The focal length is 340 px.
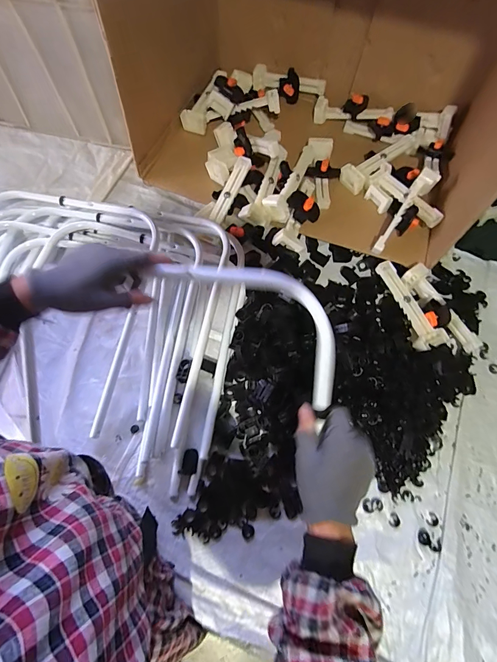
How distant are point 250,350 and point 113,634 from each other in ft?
1.477

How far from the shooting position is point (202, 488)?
1.878 feet

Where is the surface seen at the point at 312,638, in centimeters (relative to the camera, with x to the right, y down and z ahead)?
(5.5, 26.5, 29.6)

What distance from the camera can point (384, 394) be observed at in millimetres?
626

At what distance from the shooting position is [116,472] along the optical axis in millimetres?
582

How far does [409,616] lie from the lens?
1.729ft

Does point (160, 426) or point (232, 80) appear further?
point (232, 80)

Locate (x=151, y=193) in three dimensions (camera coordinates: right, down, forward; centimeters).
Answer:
(-23.2, -33.1, 82.4)

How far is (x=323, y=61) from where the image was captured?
922mm

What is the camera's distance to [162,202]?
82.0 cm

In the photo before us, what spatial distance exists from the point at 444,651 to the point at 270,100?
1142mm

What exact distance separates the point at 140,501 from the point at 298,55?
1126 millimetres

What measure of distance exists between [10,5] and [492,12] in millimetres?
983

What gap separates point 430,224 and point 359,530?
62.5cm

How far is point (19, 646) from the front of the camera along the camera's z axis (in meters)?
0.154

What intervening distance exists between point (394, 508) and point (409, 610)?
14.1 centimetres

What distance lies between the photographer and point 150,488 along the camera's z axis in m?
0.579

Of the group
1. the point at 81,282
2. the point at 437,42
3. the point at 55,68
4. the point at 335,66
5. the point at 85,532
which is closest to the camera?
the point at 85,532

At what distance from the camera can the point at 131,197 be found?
2.698ft

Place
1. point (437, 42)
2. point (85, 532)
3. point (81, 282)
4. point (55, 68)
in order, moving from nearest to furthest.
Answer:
point (85, 532)
point (81, 282)
point (55, 68)
point (437, 42)

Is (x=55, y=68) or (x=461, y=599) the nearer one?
(x=461, y=599)

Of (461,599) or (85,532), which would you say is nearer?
(85,532)

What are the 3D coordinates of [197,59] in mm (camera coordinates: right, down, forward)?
(-135, -711, 899)
